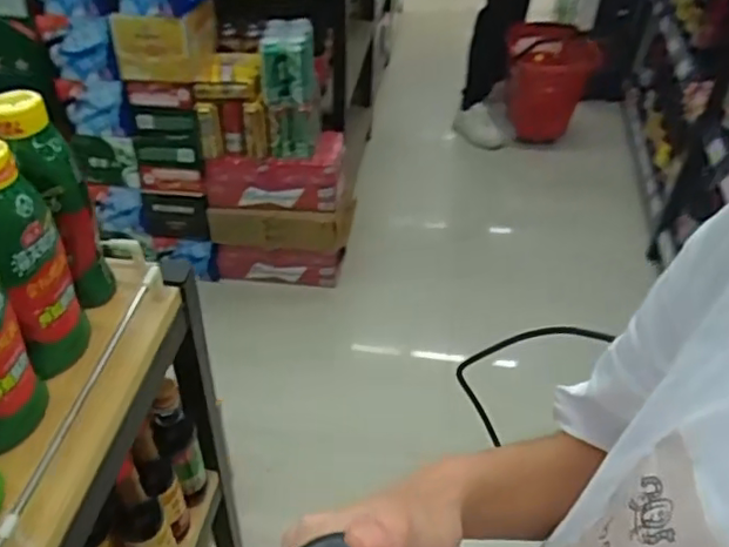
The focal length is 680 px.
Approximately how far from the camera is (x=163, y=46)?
166.4 cm

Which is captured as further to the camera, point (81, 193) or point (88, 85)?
point (88, 85)

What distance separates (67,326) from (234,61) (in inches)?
48.24

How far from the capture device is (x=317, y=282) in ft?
6.760

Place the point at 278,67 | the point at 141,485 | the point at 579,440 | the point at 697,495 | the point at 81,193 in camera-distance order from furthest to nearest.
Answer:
1. the point at 278,67
2. the point at 141,485
3. the point at 81,193
4. the point at 579,440
5. the point at 697,495

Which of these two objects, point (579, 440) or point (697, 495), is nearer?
point (697, 495)

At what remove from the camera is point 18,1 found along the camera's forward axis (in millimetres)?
1584

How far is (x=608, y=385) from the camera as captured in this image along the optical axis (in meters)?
0.417

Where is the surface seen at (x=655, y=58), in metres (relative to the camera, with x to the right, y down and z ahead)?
(0.937, -0.696, 2.507)

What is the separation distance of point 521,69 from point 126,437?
7.077 ft

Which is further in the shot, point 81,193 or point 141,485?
point 141,485

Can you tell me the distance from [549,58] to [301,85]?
117.3 cm

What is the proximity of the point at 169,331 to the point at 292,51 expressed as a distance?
1.023 meters

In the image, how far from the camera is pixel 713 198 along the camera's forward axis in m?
1.893

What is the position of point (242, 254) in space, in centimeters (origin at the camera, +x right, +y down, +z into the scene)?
(-36.0, -5.2, 194.2)

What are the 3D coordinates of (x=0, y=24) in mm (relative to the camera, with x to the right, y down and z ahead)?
(-868, -589, 1581)

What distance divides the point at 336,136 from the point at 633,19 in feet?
4.004

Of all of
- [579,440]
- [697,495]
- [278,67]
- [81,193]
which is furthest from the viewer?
[278,67]

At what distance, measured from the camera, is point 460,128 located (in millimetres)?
2617

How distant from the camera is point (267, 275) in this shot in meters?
2.038

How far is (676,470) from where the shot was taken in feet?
0.955

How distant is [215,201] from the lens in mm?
1894

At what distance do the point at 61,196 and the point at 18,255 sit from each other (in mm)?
93
